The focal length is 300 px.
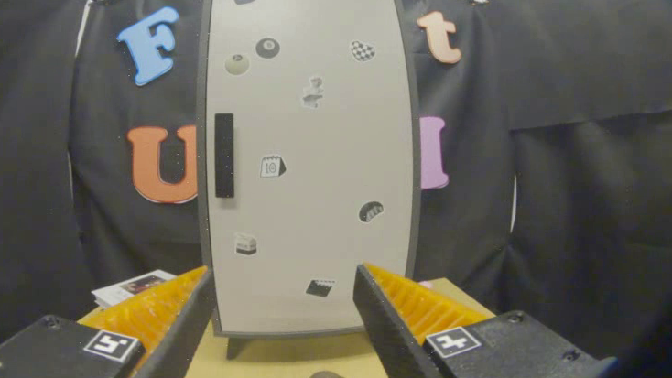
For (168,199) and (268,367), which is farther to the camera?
(168,199)

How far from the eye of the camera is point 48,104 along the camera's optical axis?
2.199ft

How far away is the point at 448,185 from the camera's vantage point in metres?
1.13

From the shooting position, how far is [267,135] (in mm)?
449

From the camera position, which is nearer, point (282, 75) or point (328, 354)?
point (282, 75)

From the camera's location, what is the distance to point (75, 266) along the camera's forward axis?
80.9cm

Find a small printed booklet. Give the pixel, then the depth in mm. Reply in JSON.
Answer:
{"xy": [130, 287], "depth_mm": 598}

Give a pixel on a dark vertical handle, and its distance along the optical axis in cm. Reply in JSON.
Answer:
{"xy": [223, 156], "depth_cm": 42.4}

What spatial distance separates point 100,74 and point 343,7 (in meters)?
1.03

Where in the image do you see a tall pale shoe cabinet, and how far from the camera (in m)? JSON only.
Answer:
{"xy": [310, 149], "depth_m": 0.465}

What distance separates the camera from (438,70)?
1.08m

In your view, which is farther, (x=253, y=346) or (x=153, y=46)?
(x=153, y=46)

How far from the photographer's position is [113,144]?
2.888 feet

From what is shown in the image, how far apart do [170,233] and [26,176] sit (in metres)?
0.60

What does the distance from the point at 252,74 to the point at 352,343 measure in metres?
0.66

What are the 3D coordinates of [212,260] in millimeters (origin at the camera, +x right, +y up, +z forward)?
(-197, -140, 453)

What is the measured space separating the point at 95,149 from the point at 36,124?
277mm

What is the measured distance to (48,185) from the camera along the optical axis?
0.70m

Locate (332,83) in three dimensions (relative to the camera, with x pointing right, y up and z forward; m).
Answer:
(0.000, 0.194, 0.458)

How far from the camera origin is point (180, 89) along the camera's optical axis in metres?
0.91
